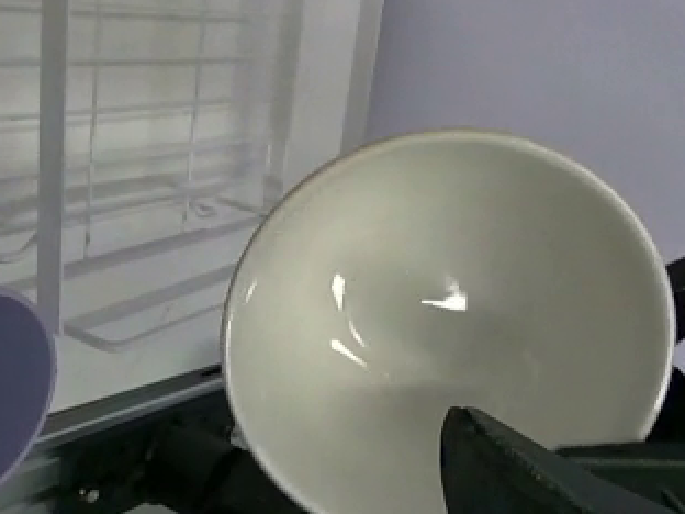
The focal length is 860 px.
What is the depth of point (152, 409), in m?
0.625
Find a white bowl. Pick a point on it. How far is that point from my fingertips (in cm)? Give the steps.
Where the fingertips would meet: pixel (193, 419), depth ≈ 14.9 cm
White bowl: pixel (438, 273), depth ≈ 24.7 cm
Ahead = object depth − fingertip depth = 24.7 − 14.9 = 9.8 cm
Right of the fingertips ≈ 6.6 cm
Down from the fingertips ≈ -3.0 cm
Distance = √(ahead² + right² + down²) = √(9.8² + 6.6² + (-3.0)²) = 12.2 cm
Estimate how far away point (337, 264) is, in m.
0.245
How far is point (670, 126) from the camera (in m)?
0.688
